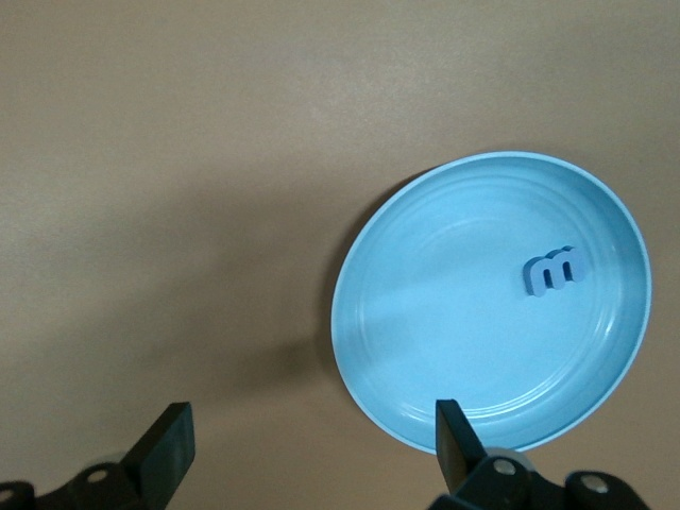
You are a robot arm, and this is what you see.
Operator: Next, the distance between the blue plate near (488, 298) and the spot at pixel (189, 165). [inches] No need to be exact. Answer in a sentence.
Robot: Taking depth into account, the blue plate near (488, 298) and the spot at pixel (189, 165) are 8 in apart.
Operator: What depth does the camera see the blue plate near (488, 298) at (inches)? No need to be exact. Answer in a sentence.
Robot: From the viewpoint of this photo, the blue plate near (488, 298) is 10 in away.
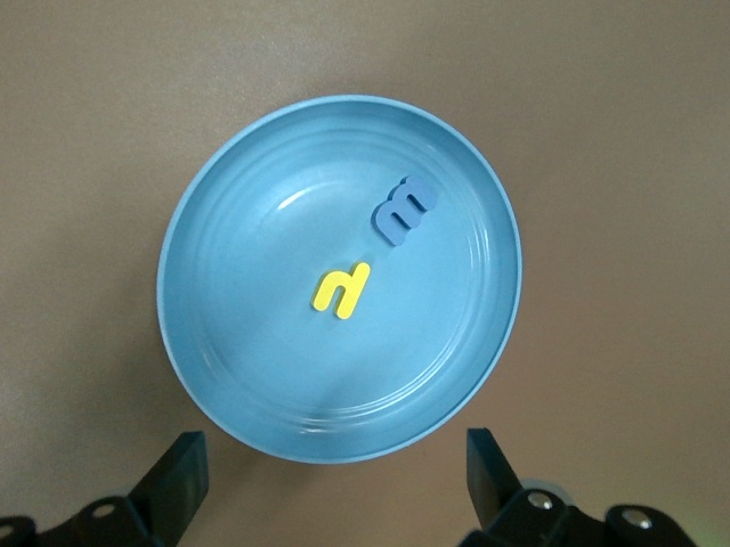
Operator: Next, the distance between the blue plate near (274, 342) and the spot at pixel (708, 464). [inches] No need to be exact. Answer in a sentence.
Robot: Taking depth into account, the blue plate near (274, 342) and the spot at pixel (708, 464) are 16 in apart.
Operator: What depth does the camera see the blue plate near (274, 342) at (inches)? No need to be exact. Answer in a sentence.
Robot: From the viewpoint of this photo, the blue plate near (274, 342) is 10 in away.
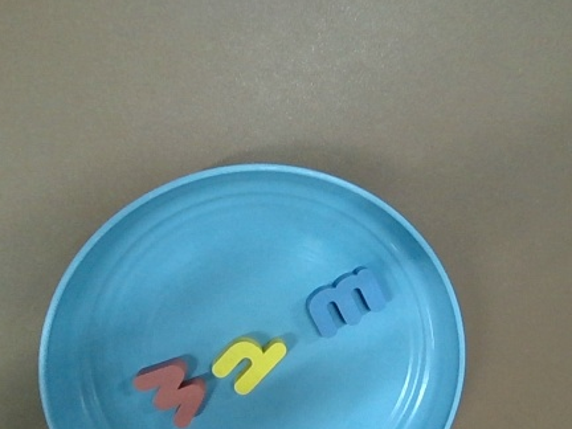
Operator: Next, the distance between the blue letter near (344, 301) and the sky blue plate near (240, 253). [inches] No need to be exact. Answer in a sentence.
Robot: Taking depth into account, the blue letter near (344, 301) and the sky blue plate near (240, 253) are 2 in apart.
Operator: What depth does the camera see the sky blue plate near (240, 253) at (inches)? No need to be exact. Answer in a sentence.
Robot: From the viewpoint of this photo, the sky blue plate near (240, 253) is 10 in away.
